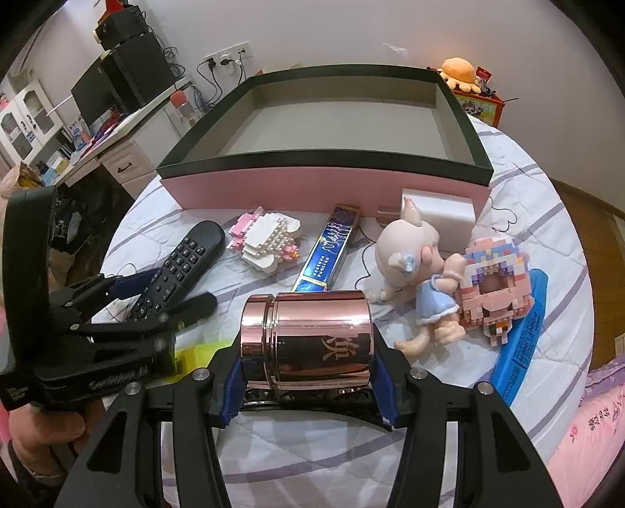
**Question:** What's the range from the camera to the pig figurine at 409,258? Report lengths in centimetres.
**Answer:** 10.0 centimetres

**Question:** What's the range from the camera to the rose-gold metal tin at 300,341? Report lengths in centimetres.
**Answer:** 8.9 centimetres

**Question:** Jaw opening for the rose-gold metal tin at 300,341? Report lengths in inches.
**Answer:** 2.0 inches

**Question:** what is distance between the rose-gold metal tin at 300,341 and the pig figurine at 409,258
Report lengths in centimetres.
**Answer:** 5.8 centimetres

